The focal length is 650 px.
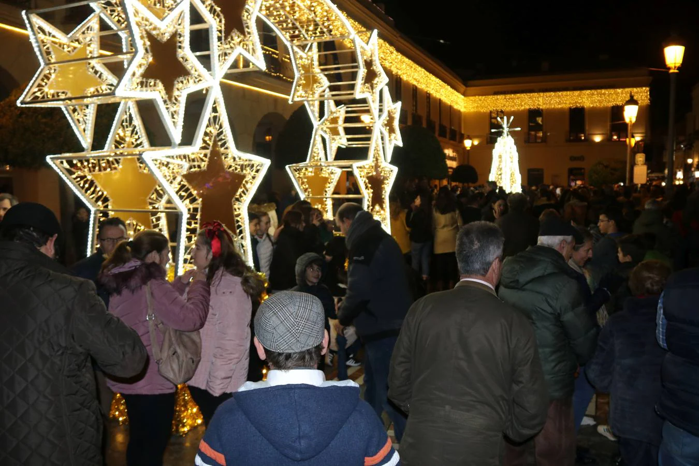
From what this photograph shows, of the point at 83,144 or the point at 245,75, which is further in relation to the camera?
the point at 245,75

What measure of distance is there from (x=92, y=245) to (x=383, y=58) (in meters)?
24.2

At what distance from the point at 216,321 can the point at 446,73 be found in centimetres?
3989

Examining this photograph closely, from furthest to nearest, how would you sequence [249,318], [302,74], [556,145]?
[556,145] > [302,74] > [249,318]

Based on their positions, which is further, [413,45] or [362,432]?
[413,45]

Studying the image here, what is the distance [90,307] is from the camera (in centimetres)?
283

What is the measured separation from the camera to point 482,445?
2842mm

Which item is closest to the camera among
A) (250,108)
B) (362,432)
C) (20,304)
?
(362,432)

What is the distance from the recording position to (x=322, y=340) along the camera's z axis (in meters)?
2.04

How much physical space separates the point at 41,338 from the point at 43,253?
0.42m

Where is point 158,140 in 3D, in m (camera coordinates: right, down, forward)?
(-4.57, -2.22, 15.61)

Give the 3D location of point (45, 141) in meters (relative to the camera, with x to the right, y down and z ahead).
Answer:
(-4.62, -1.40, 9.92)

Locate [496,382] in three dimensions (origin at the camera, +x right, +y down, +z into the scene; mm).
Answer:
(644, 656, 2867)

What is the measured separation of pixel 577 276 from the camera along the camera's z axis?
162 inches

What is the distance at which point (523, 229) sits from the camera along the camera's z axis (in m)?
8.11

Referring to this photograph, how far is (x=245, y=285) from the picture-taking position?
4188mm

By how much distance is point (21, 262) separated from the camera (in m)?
2.81

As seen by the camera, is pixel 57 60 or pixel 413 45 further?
pixel 413 45

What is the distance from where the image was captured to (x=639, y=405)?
3688 mm

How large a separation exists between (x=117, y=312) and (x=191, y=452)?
180 centimetres

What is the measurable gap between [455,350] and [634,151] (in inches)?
1612

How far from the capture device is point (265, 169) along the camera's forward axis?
6137 mm

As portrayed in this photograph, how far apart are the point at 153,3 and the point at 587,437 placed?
501 cm
